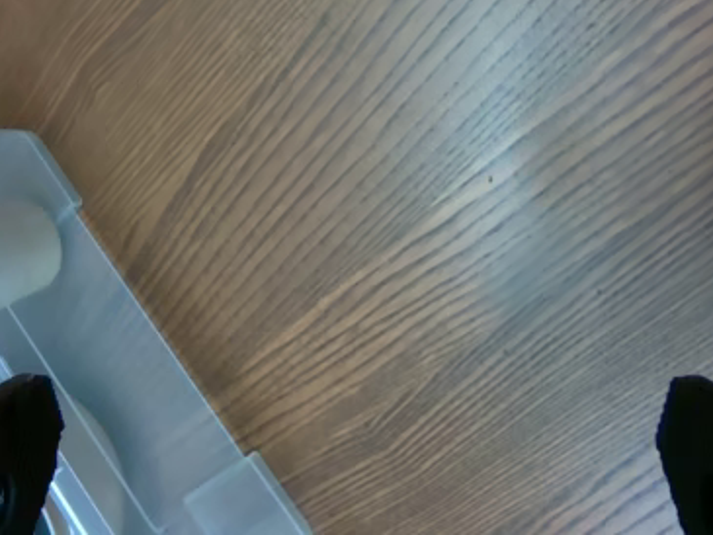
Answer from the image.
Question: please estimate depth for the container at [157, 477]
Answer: 445 mm.

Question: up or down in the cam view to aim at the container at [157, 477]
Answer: That's a move down.

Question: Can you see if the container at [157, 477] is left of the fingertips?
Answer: Yes.

